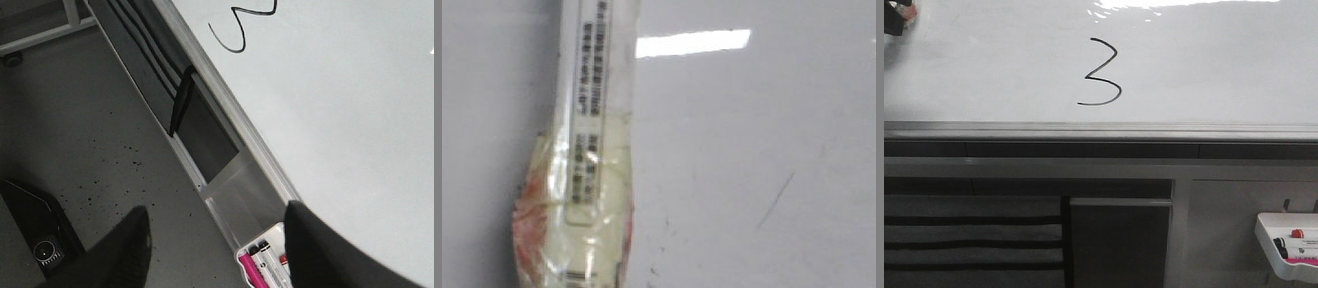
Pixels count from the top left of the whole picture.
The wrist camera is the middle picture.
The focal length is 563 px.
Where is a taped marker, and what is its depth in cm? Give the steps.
Location: (579, 252)
Edges: (520, 197), (632, 205)
Span in the image = √((632 - 520)² + (205 - 197)²) = 112 px
True span ≈ 2.1 cm
Distance = focal length · true span / span in the image = 563 · 2.1 / 112 = 10.6 cm
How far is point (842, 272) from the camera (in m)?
0.154
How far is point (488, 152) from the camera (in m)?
0.135
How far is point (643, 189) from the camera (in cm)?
14.2
